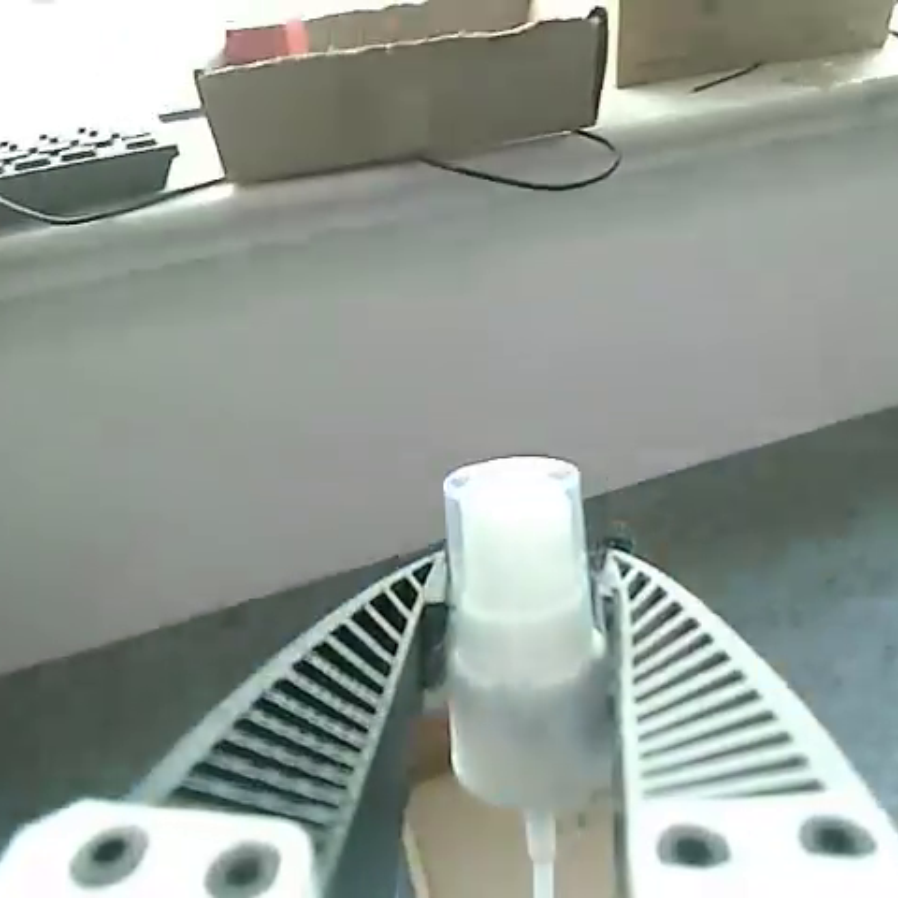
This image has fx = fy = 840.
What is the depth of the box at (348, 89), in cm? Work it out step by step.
Real size ≈ 18.0 cm
Endpoints: (204, 109), (604, 56)
Size in pixels = √((604 − 204)² + (109 − 56)²) = 403 px
Depth = focal length × real size ÷ size in pixels = 840 × 18.0 ÷ 403 = 37.5 cm
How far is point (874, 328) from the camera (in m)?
0.61
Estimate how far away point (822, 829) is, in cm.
7.6
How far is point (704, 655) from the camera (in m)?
0.10
